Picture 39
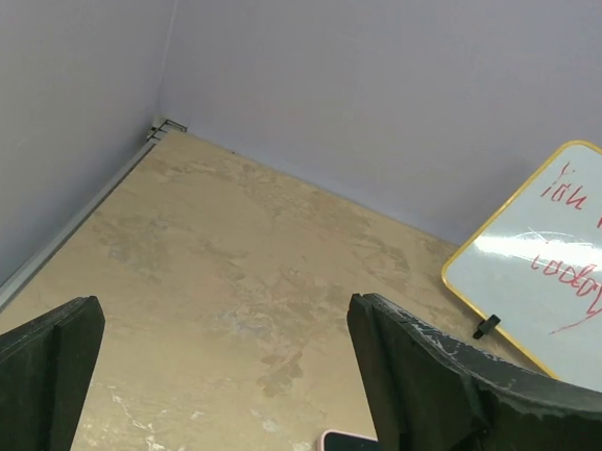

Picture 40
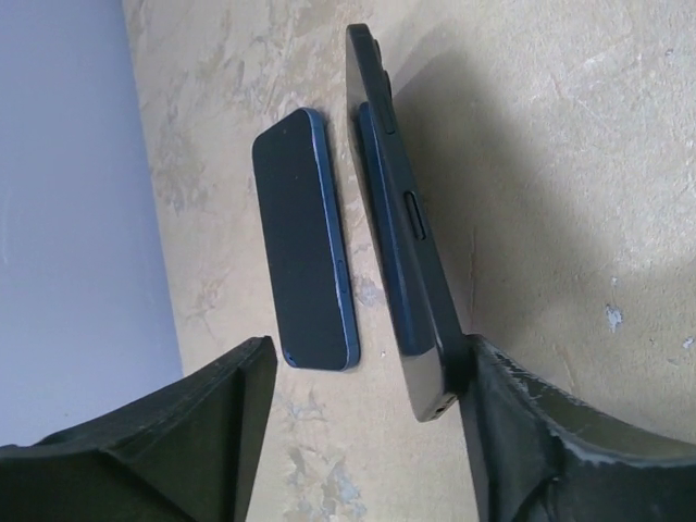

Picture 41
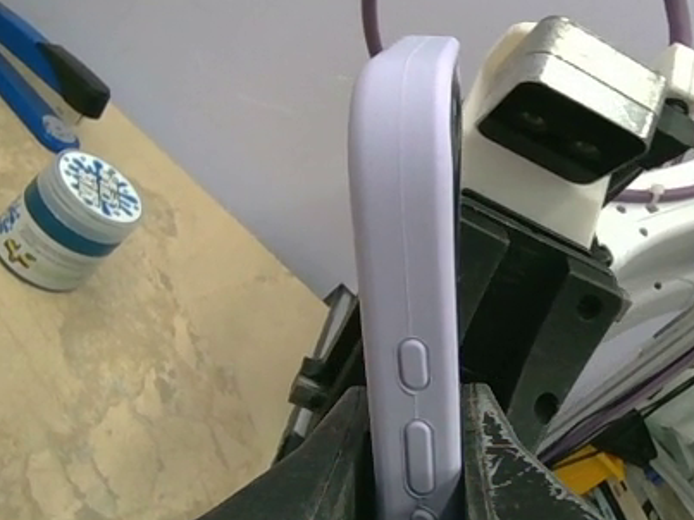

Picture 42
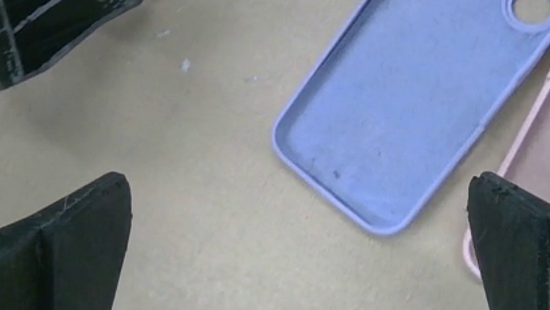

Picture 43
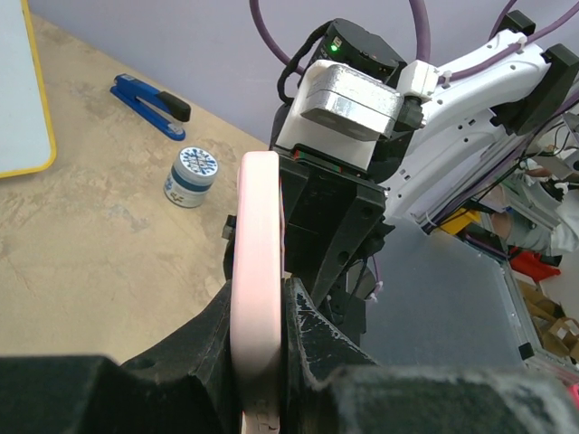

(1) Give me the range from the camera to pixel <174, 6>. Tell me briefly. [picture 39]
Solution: About 26.4 inches.
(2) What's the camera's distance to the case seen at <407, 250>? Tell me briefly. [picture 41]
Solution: 3.5 inches.
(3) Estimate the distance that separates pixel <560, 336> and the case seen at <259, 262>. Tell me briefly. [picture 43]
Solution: approx 122.2 inches
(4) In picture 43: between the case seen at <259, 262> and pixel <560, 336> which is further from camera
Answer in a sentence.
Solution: Pixel <560, 336> is the farther one.
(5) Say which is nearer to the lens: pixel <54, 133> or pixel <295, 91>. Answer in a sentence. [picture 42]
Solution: The closer one is pixel <295, 91>.
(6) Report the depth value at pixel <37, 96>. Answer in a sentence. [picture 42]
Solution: Pixel <37, 96> sits about 12.6 inches away.
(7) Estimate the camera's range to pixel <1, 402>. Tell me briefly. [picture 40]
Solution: Looks like 16.0 inches.
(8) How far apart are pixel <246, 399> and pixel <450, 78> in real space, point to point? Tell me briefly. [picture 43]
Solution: Approximately 15.1 inches.
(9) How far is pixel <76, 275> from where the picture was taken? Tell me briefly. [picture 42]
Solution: Maybe 4.6 inches.
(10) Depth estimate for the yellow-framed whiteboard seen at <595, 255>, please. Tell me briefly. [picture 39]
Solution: 24.8 inches.
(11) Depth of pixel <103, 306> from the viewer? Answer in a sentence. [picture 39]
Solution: Its depth is about 18.0 inches.
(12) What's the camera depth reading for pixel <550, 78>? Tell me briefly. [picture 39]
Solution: Depth: 26.3 inches.
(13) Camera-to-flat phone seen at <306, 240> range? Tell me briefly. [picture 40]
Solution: About 10.5 inches.
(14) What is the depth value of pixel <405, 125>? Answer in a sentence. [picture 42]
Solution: That's 9.8 inches.
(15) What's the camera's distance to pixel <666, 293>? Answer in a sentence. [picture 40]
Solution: The depth is 5.4 inches.
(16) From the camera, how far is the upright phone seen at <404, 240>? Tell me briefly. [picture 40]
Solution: Looks like 5.4 inches.
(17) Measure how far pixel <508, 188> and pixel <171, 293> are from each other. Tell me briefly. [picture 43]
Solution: Just about 49.8 inches.
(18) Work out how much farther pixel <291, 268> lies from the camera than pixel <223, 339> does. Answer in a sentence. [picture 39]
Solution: It's 4.9 inches farther away.
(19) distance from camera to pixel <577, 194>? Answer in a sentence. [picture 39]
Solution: That's 25.8 inches.
